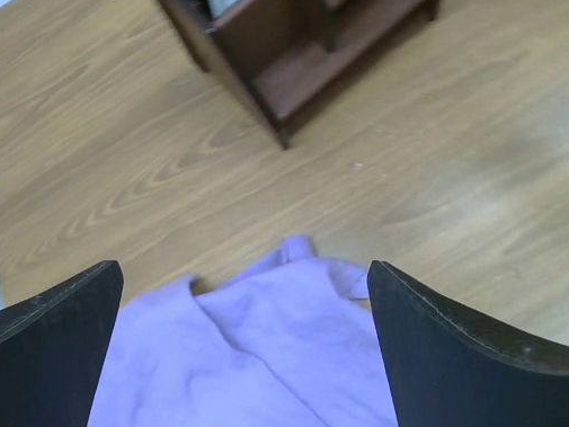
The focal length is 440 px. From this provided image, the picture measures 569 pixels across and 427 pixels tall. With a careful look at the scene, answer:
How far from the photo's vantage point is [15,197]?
447mm

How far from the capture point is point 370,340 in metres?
0.321

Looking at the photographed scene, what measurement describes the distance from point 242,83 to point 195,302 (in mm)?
170

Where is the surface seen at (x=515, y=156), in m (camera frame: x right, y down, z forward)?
(0.187, -0.046, 0.365)

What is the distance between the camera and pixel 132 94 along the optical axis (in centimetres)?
45.0

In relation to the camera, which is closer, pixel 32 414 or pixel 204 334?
pixel 32 414

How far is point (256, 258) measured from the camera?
383 millimetres

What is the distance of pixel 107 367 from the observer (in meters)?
0.363

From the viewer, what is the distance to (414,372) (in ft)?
0.356

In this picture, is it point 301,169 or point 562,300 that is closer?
point 562,300

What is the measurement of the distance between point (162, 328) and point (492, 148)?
0.307m

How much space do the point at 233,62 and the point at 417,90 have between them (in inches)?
6.86

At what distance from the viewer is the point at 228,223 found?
0.396 metres

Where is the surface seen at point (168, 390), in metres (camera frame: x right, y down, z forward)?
(-0.094, 0.143, 0.351)

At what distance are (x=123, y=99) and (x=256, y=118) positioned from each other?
155mm

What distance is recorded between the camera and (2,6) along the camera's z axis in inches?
20.38

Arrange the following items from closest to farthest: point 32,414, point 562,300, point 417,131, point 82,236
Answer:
1. point 32,414
2. point 562,300
3. point 417,131
4. point 82,236
